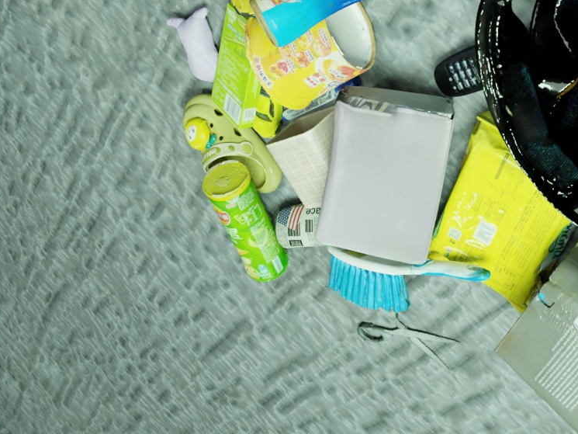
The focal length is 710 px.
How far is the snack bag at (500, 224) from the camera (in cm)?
86.2
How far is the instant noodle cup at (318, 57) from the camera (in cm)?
86.4
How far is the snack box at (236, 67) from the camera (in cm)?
99.0
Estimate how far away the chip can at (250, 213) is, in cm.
108.5
